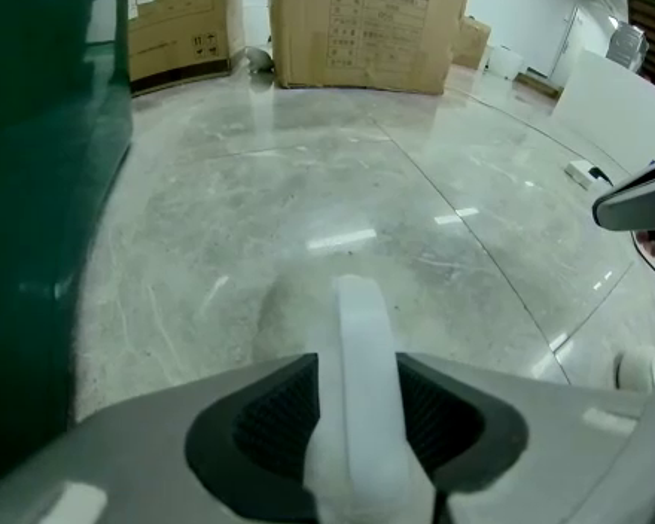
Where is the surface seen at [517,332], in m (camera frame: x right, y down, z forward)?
(0.173, 0.070, 0.163)

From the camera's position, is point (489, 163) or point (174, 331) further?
point (489, 163)

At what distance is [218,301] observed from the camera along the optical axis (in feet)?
0.60

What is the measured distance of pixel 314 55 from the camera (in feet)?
1.55

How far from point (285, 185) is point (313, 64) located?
0.49m

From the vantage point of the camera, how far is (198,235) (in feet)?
0.73

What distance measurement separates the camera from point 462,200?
10.61 inches

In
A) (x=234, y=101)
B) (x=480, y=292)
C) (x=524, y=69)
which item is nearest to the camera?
(x=480, y=292)

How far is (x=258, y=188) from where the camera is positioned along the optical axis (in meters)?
0.27

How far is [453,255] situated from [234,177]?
0.940ft

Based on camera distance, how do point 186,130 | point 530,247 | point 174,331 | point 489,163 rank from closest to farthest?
point 174,331
point 530,247
point 489,163
point 186,130

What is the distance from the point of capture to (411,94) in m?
0.58

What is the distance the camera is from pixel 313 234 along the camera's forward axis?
227mm

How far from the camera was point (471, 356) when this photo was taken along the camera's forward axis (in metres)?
0.15

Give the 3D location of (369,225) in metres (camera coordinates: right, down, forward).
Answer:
(0.045, -0.039, 0.236)

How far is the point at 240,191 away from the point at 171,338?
182mm

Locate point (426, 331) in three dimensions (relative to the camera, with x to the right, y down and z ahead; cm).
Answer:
(7.9, 5.8, 17.0)

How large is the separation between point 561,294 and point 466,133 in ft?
1.40

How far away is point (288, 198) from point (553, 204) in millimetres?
450

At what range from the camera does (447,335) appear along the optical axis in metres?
0.17

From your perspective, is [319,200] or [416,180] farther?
[416,180]

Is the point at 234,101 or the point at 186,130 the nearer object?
the point at 186,130

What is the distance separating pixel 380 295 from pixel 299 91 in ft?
2.02
